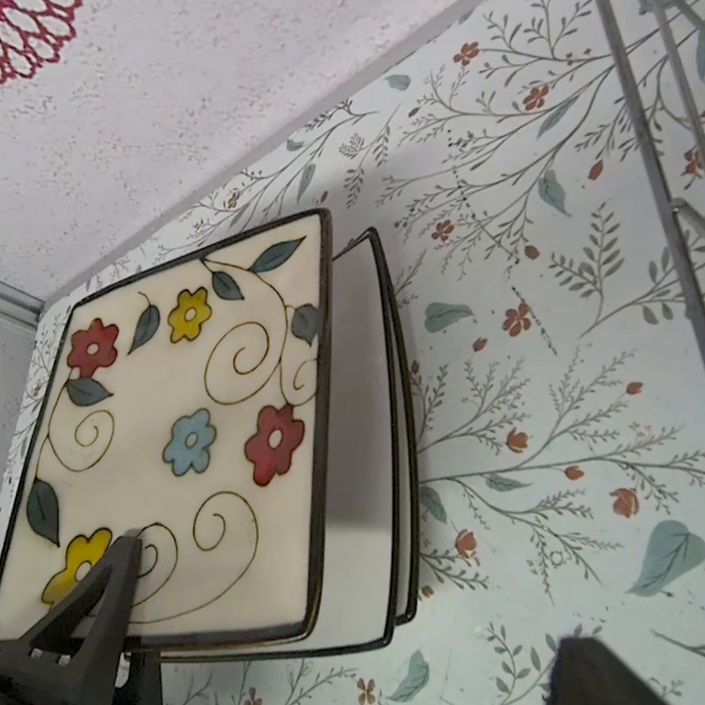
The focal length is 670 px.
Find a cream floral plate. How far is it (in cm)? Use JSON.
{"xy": [178, 446], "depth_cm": 36.4}
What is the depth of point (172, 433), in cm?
37.2
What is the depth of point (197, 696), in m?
0.420
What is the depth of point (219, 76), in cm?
59.6
